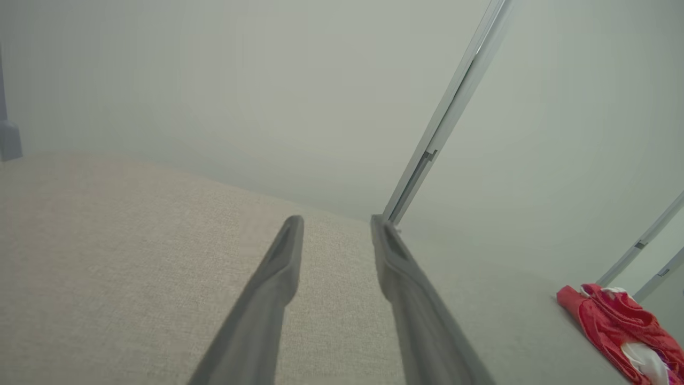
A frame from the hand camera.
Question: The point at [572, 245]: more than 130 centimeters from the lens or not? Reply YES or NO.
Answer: NO.

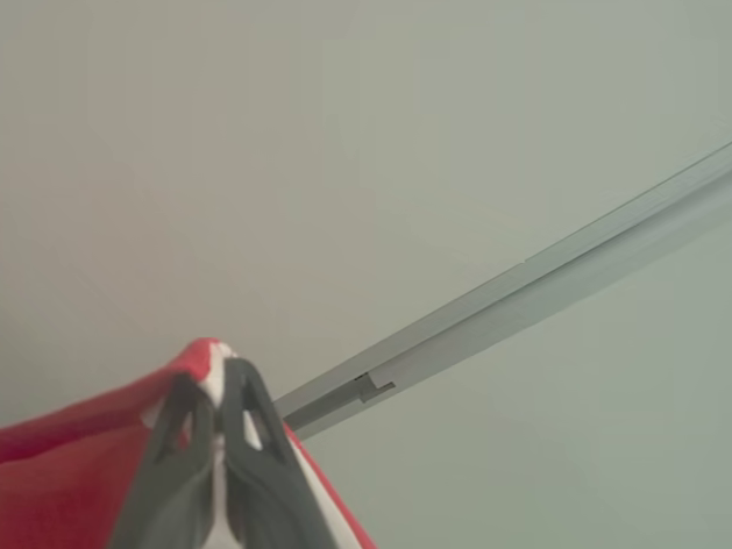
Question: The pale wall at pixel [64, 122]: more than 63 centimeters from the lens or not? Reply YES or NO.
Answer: NO.

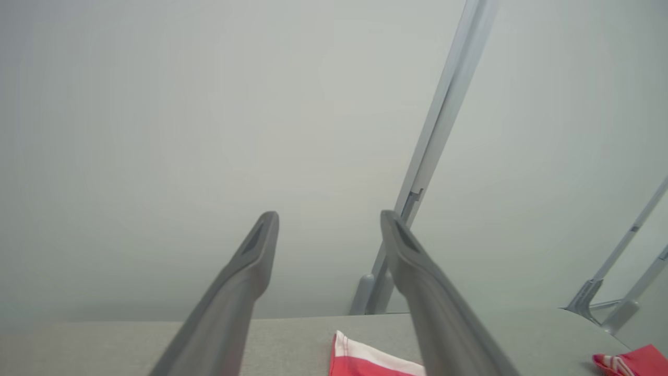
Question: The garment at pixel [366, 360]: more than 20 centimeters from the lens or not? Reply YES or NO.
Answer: YES.

